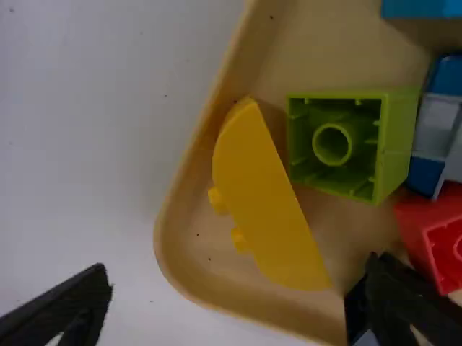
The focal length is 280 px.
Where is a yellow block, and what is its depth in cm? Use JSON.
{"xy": [267, 202], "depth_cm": 8.5}
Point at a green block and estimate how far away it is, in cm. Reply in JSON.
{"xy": [393, 144], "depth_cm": 8.1}
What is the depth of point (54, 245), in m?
0.124
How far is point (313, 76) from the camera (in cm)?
9.9
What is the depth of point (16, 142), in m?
0.107
